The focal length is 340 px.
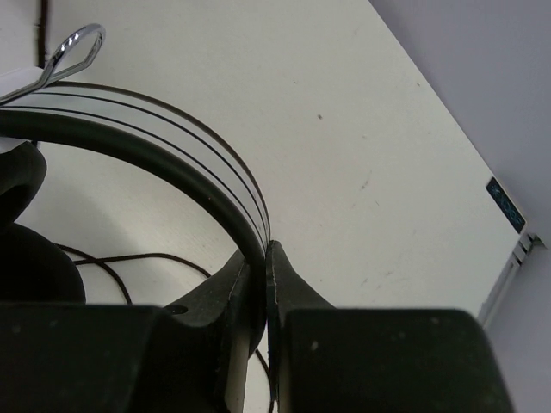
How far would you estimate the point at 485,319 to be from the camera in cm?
54.4

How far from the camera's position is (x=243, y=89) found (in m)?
0.421

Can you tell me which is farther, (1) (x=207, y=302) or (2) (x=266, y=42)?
(2) (x=266, y=42)

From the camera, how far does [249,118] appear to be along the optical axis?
418 millimetres

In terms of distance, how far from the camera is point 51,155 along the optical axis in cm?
32.8

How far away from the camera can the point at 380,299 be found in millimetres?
452

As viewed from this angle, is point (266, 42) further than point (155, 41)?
Yes

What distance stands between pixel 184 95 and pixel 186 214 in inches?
5.53

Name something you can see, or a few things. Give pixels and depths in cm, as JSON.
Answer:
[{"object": "headband", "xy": [173, 142], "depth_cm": 10.3}]

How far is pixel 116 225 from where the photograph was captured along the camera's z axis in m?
0.342

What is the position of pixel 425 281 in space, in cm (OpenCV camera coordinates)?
(21.8, 10.2, 48.7)

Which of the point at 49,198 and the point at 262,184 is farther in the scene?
the point at 262,184

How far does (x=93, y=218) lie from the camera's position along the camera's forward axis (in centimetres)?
33.4

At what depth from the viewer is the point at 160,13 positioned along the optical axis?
1.292 ft

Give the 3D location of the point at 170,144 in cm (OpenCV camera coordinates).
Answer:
(-3.2, -2.0, 10.1)

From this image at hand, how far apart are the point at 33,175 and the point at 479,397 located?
169 mm

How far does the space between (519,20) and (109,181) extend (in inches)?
20.88

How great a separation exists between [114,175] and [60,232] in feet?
0.246
